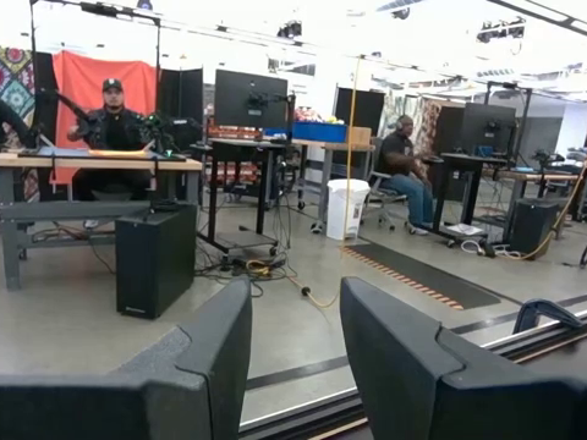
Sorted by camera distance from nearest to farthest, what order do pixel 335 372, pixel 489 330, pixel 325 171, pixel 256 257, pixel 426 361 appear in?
pixel 426 361, pixel 335 372, pixel 489 330, pixel 256 257, pixel 325 171

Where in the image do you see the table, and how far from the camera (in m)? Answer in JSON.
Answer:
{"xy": [50, 160], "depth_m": 1.830}

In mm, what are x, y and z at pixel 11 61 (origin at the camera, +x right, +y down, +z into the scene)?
(-2282, -1284, 3011)

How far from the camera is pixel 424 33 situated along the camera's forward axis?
4800 millimetres

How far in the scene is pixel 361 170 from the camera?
368.1cm

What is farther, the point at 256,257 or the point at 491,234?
the point at 491,234

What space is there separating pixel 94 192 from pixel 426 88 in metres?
4.207

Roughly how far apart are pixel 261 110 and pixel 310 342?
162.3cm

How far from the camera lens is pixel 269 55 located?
459.6 cm

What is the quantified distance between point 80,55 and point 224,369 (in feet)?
11.825

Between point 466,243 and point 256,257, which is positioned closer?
point 256,257

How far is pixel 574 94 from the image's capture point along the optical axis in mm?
4946

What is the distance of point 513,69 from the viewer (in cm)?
490.9

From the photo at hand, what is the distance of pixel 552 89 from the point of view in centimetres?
495.0

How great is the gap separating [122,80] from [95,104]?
32.8 centimetres

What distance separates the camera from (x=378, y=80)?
496.2cm

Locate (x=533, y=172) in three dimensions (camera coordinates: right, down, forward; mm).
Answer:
(2122, -417, 3680)

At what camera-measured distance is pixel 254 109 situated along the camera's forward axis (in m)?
2.743
